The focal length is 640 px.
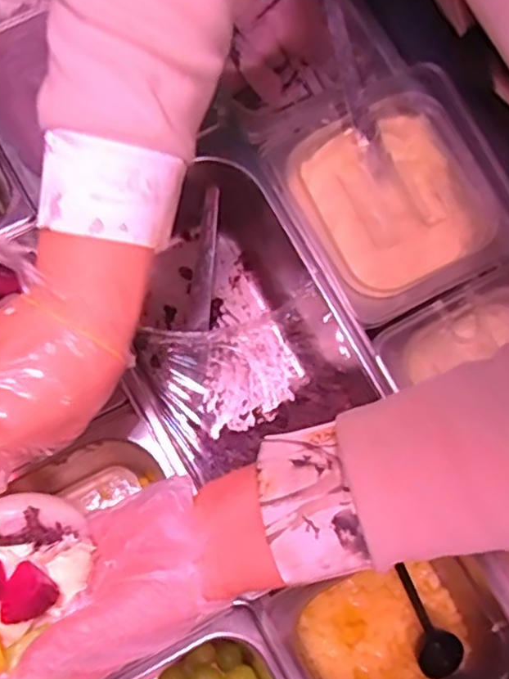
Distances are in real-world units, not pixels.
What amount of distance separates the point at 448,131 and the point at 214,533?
38.6 centimetres

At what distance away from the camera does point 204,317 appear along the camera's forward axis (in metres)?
0.597

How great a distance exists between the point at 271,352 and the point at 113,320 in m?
0.285

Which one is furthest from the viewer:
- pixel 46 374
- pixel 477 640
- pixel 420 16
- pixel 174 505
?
pixel 420 16

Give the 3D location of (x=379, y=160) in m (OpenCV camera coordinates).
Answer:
(0.103, -0.146, 0.570)

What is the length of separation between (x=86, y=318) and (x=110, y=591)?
145 millimetres

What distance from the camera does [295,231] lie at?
0.528 m

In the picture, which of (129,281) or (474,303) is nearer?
(129,281)

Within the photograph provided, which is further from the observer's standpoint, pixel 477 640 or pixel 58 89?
pixel 477 640

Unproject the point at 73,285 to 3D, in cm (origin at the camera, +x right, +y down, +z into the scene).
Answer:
(-9.2, -2.6, 32.4)

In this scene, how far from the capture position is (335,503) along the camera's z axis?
32.6 cm

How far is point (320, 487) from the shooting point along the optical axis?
333 millimetres

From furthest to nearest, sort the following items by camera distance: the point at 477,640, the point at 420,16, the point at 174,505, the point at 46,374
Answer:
the point at 420,16 → the point at 477,640 → the point at 174,505 → the point at 46,374

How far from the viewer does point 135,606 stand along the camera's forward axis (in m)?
0.322

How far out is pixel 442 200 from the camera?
586 millimetres

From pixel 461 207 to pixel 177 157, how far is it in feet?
1.018

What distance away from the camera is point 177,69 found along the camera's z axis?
33.2cm

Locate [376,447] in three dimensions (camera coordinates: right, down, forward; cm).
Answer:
(6.3, 5.7, 33.3)

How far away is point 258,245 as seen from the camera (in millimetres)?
601

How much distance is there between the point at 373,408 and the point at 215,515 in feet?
0.353

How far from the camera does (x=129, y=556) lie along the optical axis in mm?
338

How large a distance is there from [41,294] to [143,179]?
0.077 metres

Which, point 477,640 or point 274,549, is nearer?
point 274,549
